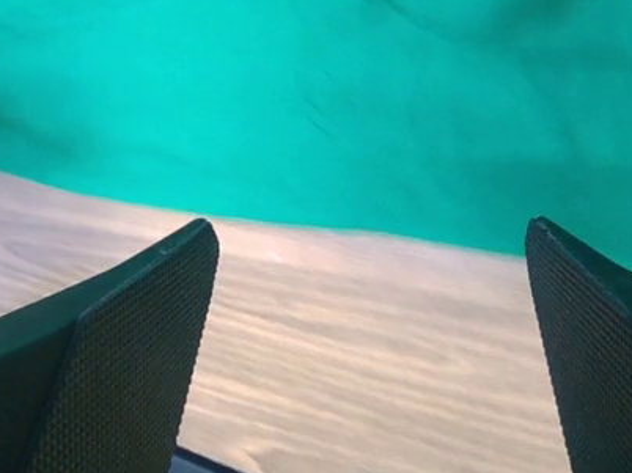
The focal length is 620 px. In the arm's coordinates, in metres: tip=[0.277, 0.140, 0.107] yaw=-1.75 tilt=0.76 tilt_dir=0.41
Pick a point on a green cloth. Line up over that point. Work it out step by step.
Green cloth: pixel (445, 5)
Going straight down, the gripper lands at: (489, 147)
Gap right in the picture ≈ -0.017 m
Gap up in the picture ≈ 0.051 m
Picture right, in the arm's axes = (cos(yaw), sin(yaw)) = (cos(-1.75), sin(-1.75)) = (-0.178, -0.984)
Picture up, in the arm's axes = (-sin(yaw), cos(yaw)) = (0.984, -0.178)
Move = gap right × picture right + gap up × picture up = -0.017 × (-0.178, -0.984) + 0.051 × (0.984, -0.178) = (0.053, 0.008) m
New position = tip + move = (0.277, 0.140) + (0.053, 0.008) = (0.330, 0.148) m
Distance to move = √(0.053² + 0.008²) = 0.054 m
Lined up to begin with (within 0.02 m)? 0.054 ≥ 0.02, so no
